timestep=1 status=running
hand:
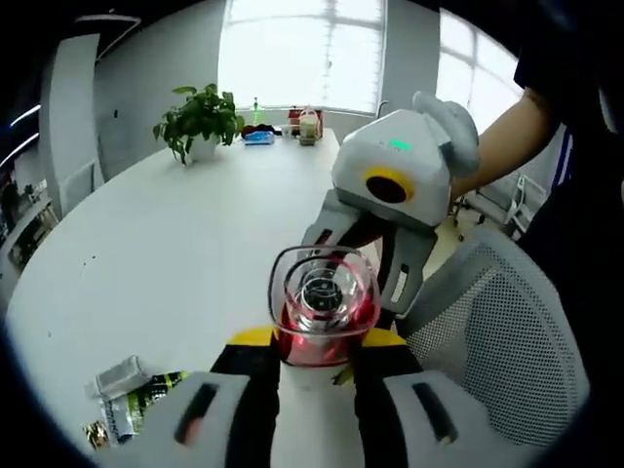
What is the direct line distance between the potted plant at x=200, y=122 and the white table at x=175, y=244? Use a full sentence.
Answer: The Euclidean distance from the potted plant at x=200, y=122 to the white table at x=175, y=244 measures 0.517 meters.
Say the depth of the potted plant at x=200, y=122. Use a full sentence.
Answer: In this image, the depth of the potted plant at x=200, y=122 is roughly 0.577 meters.
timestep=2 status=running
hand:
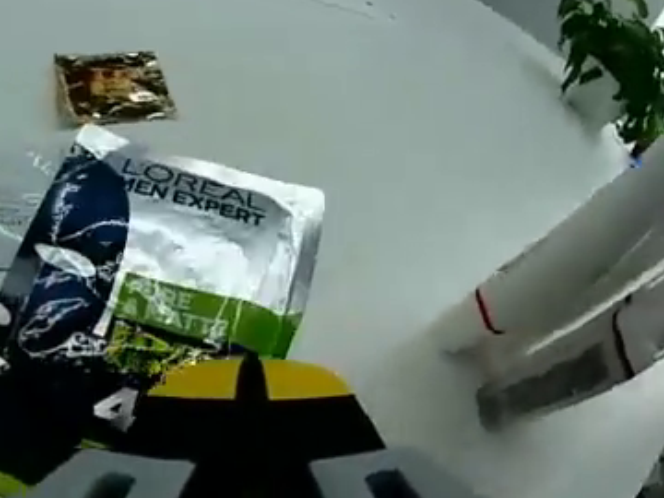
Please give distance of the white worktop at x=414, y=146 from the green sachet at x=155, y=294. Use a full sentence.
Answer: The real-world distance between the white worktop at x=414, y=146 and the green sachet at x=155, y=294 is approximately 0.207 meters.
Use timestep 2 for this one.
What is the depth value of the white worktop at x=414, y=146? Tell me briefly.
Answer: The depth of the white worktop at x=414, y=146 is 0.272 meters.
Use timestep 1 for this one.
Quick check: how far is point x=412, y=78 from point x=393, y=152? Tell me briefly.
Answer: The distance from point x=412, y=78 to point x=393, y=152 is 2.420 meters.
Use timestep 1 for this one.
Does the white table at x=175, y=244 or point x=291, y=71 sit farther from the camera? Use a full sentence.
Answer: Of the white table at x=175, y=244 and point x=291, y=71, the more distant from the viewpoint is point x=291, y=71.
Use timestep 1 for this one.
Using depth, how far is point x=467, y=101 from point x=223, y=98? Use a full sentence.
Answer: In the real scene, point x=467, y=101 and point x=223, y=98 are separated by 2.684 meters, point to point.
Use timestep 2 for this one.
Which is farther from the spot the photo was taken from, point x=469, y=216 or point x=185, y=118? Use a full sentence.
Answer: Between point x=469, y=216 and point x=185, y=118, the greater distance from the camera belongs to point x=469, y=216.
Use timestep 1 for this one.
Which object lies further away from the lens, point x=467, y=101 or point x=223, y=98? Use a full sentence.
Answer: Comparing how far point x=467, y=101 and point x=223, y=98 are from the camera, the farther is point x=467, y=101.
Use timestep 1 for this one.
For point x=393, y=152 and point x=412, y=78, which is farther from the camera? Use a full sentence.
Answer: In terms of distance to the camera, between point x=393, y=152 and point x=412, y=78 the larger belongs to point x=412, y=78.
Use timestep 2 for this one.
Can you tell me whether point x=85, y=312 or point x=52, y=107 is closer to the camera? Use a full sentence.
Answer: For point x=85, y=312 versus point x=52, y=107, closer to the camera is point x=85, y=312.
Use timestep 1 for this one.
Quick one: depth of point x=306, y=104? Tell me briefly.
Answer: Along the camera's viewing axis, point x=306, y=104 is 1.886 meters out.
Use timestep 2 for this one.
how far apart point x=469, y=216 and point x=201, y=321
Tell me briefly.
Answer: As the crow flies, point x=469, y=216 to point x=201, y=321 is 0.193 meters.
